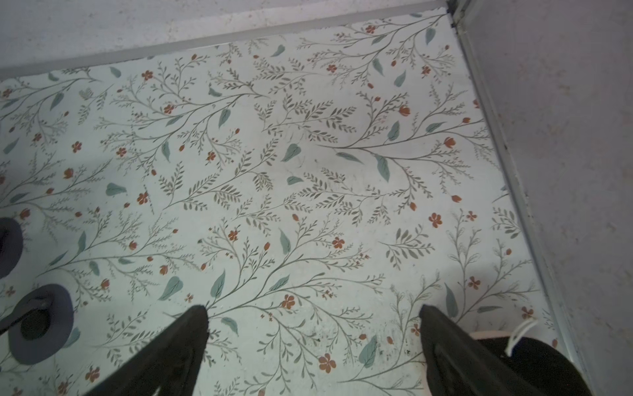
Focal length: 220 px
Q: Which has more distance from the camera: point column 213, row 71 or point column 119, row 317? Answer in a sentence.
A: Of the two, point column 119, row 317 and point column 213, row 71, the farther is point column 213, row 71.
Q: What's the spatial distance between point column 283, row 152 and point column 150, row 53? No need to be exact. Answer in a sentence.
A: The Euclidean distance from point column 283, row 152 to point column 150, row 53 measures 29 cm.
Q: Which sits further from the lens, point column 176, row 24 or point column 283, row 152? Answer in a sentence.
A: Of point column 283, row 152 and point column 176, row 24, the more remote from the camera is point column 176, row 24.
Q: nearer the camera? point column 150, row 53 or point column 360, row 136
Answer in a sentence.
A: Depth-wise, of point column 150, row 53 and point column 360, row 136, the nearer is point column 360, row 136.
